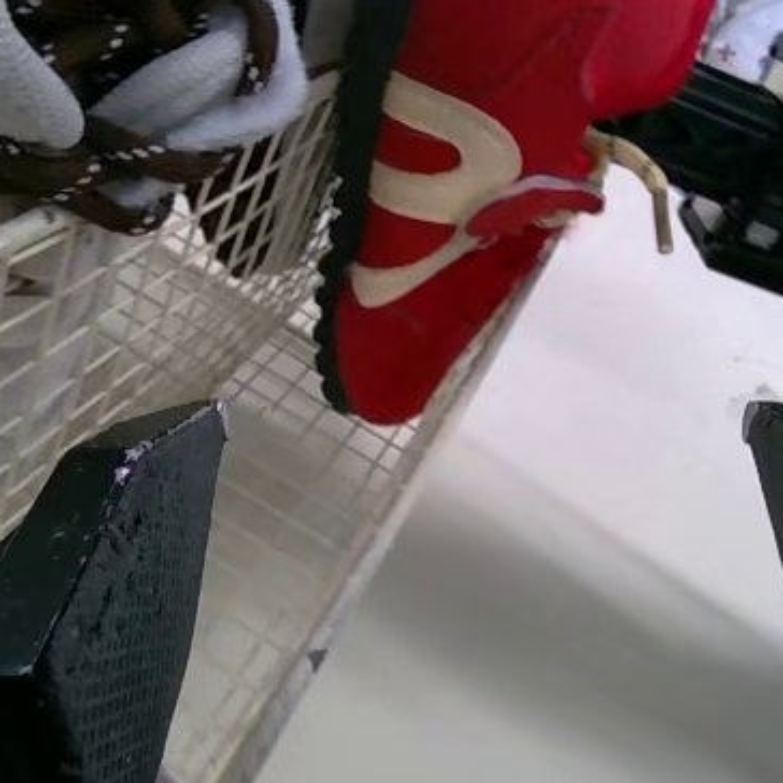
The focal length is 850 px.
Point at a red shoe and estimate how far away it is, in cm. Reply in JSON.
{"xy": [553, 22], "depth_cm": 16.4}
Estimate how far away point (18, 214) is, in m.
0.114
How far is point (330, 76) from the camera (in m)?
0.184
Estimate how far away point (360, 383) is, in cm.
24.4
